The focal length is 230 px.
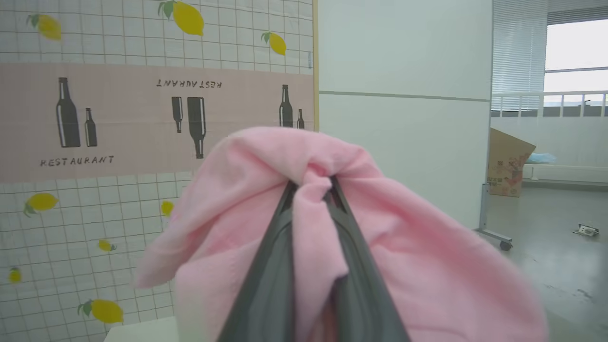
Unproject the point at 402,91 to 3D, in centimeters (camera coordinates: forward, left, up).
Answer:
(109.8, -47.8, 33.6)

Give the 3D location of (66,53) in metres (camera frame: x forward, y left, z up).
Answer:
(0.539, 0.586, 0.268)

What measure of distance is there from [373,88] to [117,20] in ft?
3.006

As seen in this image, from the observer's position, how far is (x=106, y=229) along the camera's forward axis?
61.7 centimetres

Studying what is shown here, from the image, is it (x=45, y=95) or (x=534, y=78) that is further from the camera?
(x=534, y=78)

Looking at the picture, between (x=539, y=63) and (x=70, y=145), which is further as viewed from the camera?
(x=539, y=63)

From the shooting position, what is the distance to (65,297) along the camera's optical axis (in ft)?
1.981

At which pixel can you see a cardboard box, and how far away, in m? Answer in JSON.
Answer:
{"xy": [508, 163], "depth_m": 2.310}

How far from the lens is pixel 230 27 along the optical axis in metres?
0.661

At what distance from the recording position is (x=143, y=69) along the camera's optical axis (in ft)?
1.971

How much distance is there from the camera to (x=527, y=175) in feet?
8.852

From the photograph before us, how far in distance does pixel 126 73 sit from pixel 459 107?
148.9 centimetres

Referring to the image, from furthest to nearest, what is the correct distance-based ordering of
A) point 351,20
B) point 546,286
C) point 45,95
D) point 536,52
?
point 536,52 > point 546,286 > point 351,20 > point 45,95

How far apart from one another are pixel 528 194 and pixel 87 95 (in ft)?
11.470

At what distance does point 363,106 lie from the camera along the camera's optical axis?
1011 mm

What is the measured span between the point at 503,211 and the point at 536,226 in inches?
12.88

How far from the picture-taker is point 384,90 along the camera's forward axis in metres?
1.057

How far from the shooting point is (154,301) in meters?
0.684
